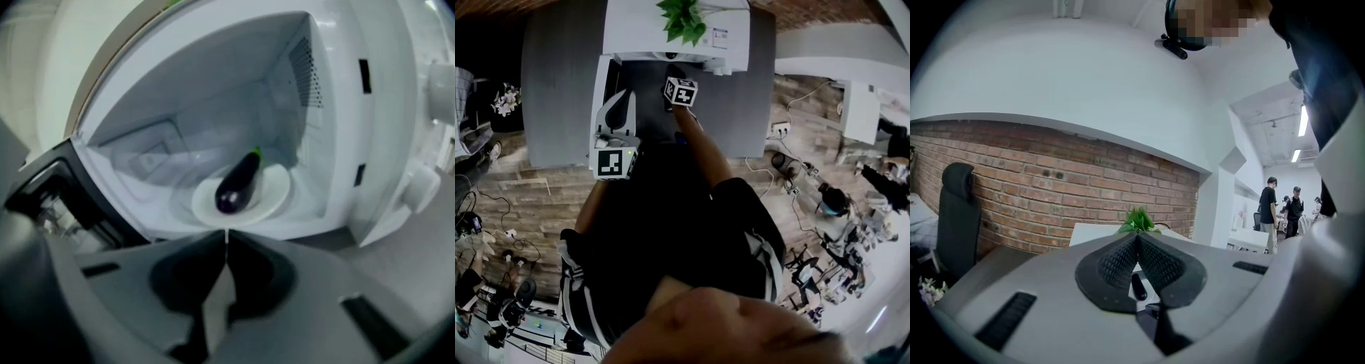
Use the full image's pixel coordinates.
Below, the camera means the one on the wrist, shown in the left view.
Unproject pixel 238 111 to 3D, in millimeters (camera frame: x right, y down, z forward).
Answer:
(29, -183, 285)

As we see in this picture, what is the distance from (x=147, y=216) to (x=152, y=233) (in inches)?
1.36

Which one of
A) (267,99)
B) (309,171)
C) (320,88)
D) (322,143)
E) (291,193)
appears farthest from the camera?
(267,99)

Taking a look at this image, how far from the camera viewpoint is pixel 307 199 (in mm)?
135

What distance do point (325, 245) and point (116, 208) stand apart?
12.42 inches

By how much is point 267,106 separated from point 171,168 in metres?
0.301

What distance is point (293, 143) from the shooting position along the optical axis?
171 mm

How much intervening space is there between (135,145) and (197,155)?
20.0cm

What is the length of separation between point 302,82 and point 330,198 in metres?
0.111

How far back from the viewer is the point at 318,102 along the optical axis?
2.72 inches

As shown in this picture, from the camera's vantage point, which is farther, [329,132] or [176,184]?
[176,184]

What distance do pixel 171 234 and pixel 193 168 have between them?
0.202 metres

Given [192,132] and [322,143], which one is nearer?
[322,143]

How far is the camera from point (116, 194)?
0.517ft

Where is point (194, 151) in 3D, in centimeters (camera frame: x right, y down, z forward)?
(-11.0, -10.1, 37.9)

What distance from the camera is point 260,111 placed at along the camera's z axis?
271 mm

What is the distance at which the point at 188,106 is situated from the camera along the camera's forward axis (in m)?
0.281

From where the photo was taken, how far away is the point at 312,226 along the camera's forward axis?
0.121 meters

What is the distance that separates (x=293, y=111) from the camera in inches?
5.12

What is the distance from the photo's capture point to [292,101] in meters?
0.121

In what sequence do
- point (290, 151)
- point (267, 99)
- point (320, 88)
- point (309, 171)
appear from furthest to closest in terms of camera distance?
point (267, 99), point (290, 151), point (309, 171), point (320, 88)

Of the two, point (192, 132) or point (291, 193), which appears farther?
point (192, 132)

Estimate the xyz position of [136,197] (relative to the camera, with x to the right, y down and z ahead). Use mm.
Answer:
(-170, 32, 192)
